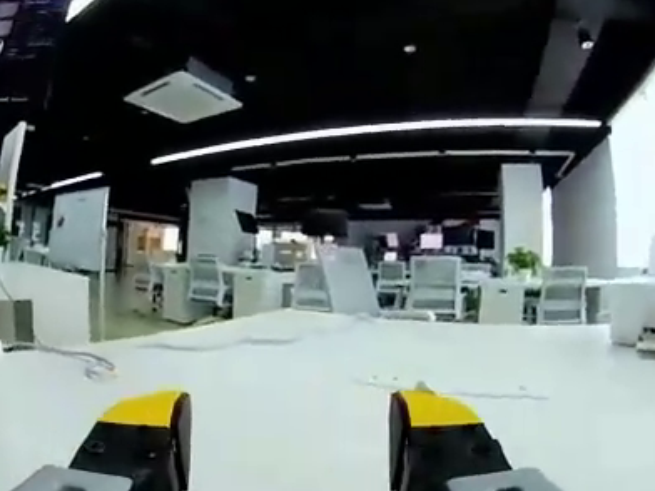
Could you tell me how far apart the surface at <39, 12> and the surface at <515, 2> really are in centimeters?
271
What's the range from the camera to the surface at <39, 12> in centimeters?
51
Does the surface at <426, 326> fall at a range of less than 130cm from the camera?
yes
Which lies at the greater depth: the surface at <465, 137> or the surface at <515, 2>?
surface at <465, 137>
